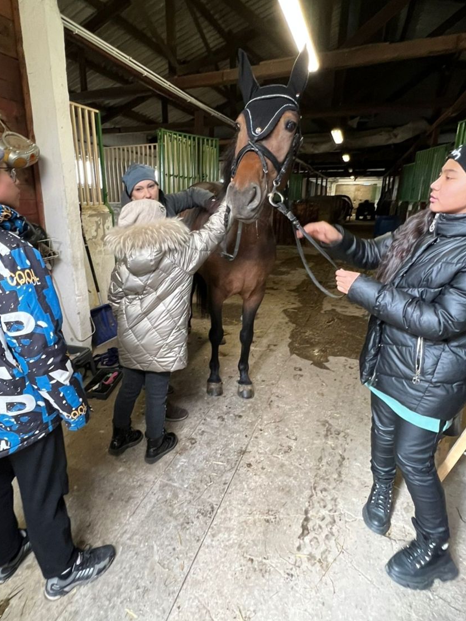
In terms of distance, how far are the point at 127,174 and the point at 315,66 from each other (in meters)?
3.91

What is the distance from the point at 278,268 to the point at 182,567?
21.9ft

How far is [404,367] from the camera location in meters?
1.30

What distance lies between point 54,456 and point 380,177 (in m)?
32.4

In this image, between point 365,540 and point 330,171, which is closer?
point 365,540

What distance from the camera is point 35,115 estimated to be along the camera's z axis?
259 centimetres

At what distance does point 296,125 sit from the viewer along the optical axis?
2122mm

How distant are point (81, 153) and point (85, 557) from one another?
11.9 feet

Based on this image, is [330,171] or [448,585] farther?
[330,171]

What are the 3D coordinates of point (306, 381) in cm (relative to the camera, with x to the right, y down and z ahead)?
(62, 61, 299)

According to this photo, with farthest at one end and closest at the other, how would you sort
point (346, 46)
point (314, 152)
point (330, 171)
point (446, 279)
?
1. point (330, 171)
2. point (314, 152)
3. point (346, 46)
4. point (446, 279)

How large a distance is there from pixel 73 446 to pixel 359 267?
2.03 meters

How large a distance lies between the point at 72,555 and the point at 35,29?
11.5ft

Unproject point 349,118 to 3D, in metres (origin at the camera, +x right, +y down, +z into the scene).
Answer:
(3.17, -5.37, 9.28)

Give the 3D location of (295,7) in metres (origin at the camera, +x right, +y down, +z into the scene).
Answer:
(0.61, -3.05, 3.26)

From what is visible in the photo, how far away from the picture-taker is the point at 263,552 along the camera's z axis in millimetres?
1526

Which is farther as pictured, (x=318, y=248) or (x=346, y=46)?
(x=346, y=46)

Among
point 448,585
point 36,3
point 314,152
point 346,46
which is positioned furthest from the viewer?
point 314,152

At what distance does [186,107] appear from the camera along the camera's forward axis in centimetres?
617

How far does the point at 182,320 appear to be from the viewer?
5.83ft

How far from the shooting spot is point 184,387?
2.83 metres

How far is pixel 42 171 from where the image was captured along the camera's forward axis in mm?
2694

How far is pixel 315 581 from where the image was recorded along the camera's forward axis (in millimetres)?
1433
